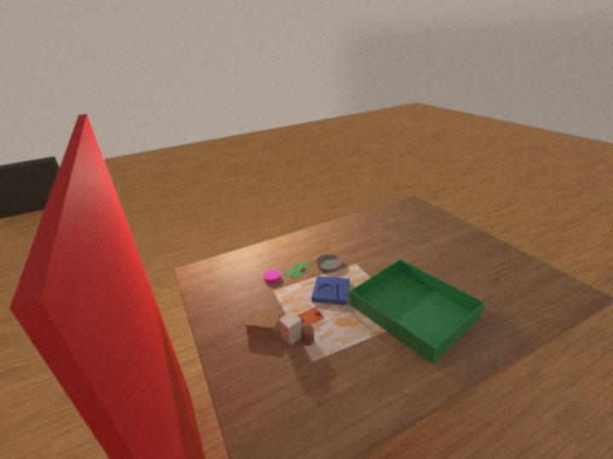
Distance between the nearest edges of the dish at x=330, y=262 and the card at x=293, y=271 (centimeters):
1.8
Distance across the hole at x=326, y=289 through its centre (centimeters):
5.0
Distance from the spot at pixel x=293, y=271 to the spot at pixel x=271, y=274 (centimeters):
8.0
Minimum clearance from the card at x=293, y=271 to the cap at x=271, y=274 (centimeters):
1.9
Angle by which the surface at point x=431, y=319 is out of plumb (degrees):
90
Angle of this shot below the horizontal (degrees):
31
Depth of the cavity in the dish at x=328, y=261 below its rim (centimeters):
1.4
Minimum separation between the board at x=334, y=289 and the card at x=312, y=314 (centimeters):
2.1
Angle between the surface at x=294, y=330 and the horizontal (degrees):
89
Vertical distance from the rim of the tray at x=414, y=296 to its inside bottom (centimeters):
5.1
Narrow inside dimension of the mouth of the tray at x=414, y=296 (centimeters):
22.3
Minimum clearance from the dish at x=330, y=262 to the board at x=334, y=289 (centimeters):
3.9
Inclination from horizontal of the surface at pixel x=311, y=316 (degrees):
0
